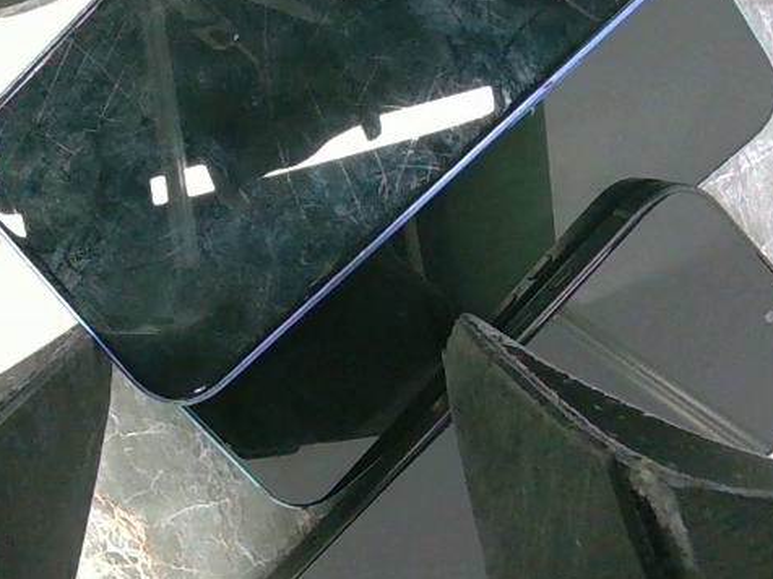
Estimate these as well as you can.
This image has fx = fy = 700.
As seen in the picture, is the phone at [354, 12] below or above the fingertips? above
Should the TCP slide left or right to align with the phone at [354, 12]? right
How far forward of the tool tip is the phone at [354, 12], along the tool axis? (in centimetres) 3
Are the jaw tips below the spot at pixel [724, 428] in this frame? no
